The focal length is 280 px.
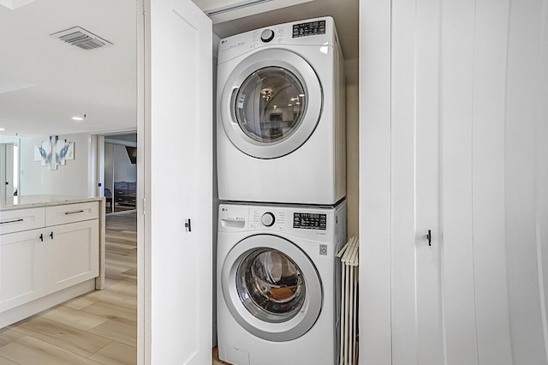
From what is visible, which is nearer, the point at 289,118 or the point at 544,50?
the point at 544,50

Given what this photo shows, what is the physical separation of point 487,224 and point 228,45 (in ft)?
5.16

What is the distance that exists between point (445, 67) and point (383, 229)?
0.71 m

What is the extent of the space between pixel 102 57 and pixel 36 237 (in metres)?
1.39

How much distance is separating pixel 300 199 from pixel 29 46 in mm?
1888

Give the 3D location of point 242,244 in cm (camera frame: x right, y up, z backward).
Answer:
(-18, -35, -156)

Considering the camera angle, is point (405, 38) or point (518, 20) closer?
point (518, 20)

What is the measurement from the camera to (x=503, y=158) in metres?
1.00

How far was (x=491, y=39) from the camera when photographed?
1.02 m

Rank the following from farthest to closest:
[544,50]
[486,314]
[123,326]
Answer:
[123,326] > [486,314] > [544,50]

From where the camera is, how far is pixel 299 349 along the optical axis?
1449mm

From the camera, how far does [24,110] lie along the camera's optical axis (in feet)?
5.40

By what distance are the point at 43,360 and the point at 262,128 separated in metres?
1.80

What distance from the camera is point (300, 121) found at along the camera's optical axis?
1.49 metres

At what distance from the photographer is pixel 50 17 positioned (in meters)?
1.55

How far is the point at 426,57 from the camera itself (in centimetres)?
115

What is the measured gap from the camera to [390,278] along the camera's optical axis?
4.00 feet

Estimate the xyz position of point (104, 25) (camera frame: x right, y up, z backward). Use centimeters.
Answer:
(-99, 92, -163)

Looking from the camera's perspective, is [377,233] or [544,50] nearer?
[544,50]

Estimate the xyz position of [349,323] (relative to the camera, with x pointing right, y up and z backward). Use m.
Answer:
(0.39, -0.73, -1.43)

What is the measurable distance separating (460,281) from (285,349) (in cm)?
92

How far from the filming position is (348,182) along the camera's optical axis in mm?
2252

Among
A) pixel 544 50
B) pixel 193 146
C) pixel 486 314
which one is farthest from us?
pixel 193 146
